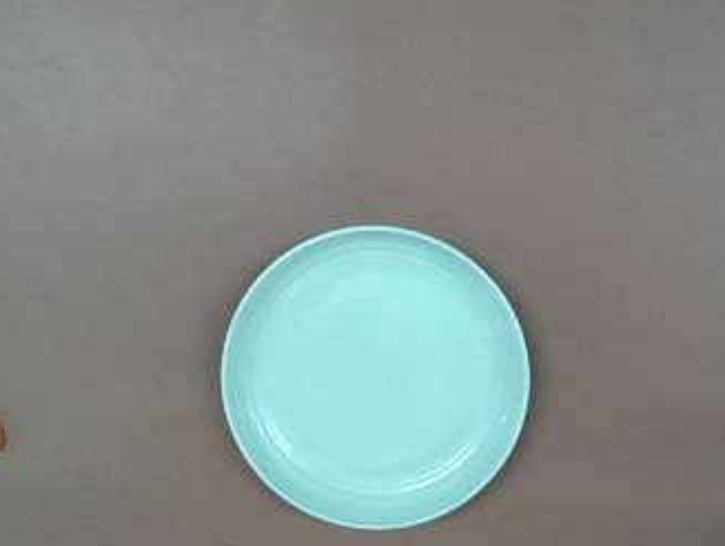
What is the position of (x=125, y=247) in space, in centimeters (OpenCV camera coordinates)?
(-15.7, -1.6, 58.6)

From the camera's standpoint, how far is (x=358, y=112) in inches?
22.16

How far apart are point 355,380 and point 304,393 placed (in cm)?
3.5

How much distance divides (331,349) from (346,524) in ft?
0.383

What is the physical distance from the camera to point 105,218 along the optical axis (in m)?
0.586

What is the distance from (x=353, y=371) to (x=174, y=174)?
0.574ft

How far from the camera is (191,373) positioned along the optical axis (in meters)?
0.588

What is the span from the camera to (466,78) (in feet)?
1.817

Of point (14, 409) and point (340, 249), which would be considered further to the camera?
point (14, 409)

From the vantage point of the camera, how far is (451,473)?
563 mm

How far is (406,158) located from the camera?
0.562 meters

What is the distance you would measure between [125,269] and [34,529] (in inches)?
7.82

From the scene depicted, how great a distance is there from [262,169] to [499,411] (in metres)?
0.221

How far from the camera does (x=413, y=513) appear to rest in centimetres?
56.1

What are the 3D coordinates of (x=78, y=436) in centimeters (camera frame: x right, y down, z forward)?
(-19.6, 11.4, 60.0)

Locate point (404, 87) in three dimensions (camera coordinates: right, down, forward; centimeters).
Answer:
(2.8, -11.7, 55.8)

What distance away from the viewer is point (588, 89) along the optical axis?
0.546m

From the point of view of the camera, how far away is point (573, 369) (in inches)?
22.04

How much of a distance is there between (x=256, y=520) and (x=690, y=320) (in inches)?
12.78

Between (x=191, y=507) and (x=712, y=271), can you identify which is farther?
(x=191, y=507)
